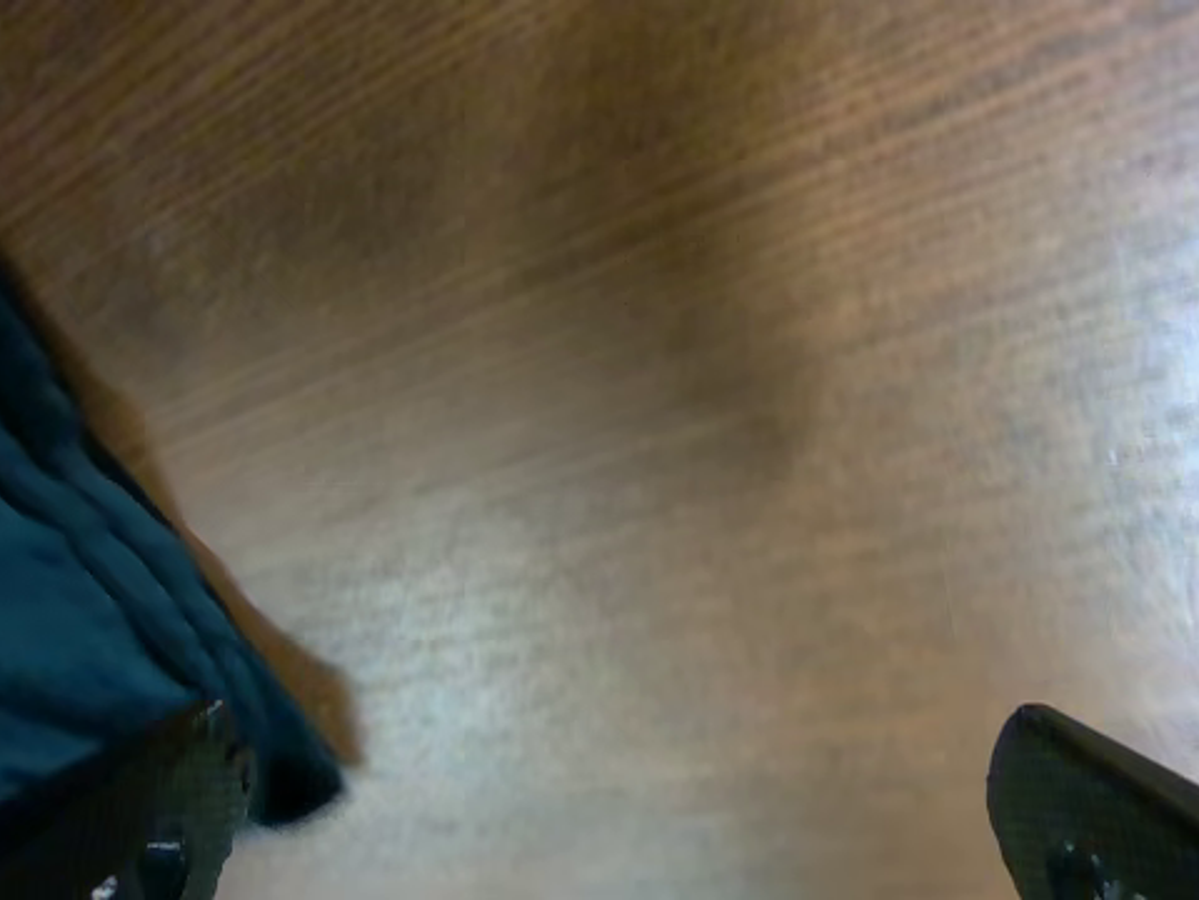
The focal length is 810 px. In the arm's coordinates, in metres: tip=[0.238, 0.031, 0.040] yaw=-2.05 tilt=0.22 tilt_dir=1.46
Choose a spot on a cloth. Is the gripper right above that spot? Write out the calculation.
Cloth: pixel (28, 623)
Spot straight below the gripper: (680, 507)
Gap right in the image ~ -0.158 m
Gap up in the image ~ -0.056 m
Image right, in the arm's axes = (cos(yaw), sin(yaw)) = (cos(-2.05), sin(-2.05)) = (-0.461, -0.887)
Image up, in the arm's axes = (-sin(yaw), cos(yaw)) = (0.887, -0.461)
Move = gap right * image right + gap up * image up = -0.158 * (-0.461, -0.887) + (-0.056) * (0.887, -0.461) = (0.023, 0.166) m
Goal = tip + move = (0.238, 0.031) + (0.023, 0.166) = (0.261, 0.197) m
Length of the move = sqrt(0.023**2 + 0.166**2) = 0.168 m
Lined up (within 0.02 m)? 0.168 >= 0.02, so no
